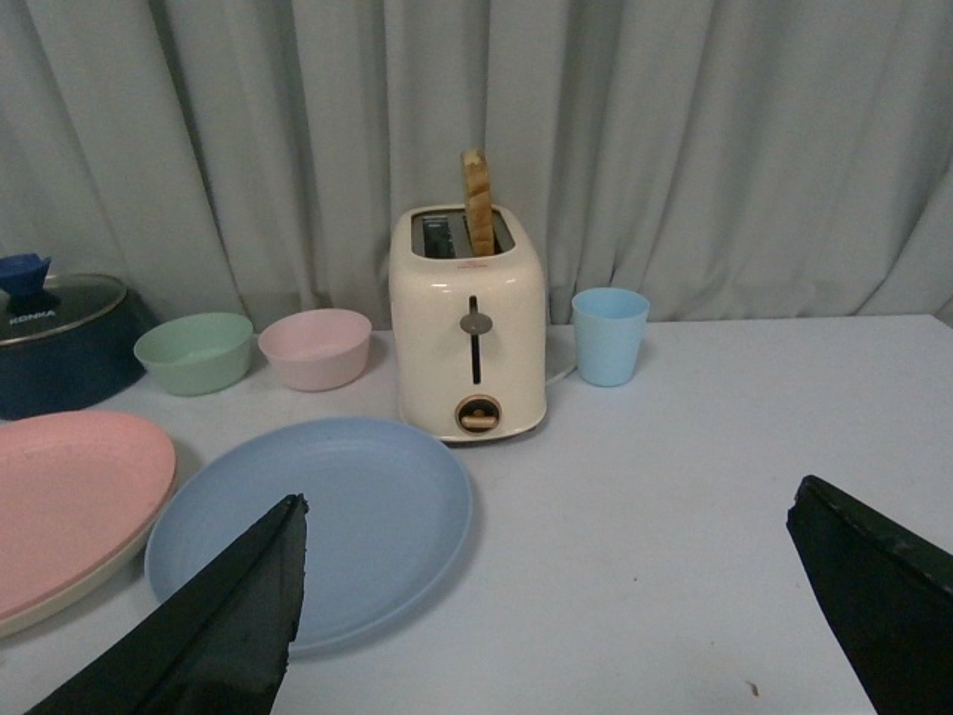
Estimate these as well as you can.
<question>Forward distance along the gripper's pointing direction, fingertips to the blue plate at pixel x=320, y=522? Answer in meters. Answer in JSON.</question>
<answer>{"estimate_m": 0.256}</answer>
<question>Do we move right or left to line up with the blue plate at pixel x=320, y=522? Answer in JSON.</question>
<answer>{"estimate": "left"}</answer>
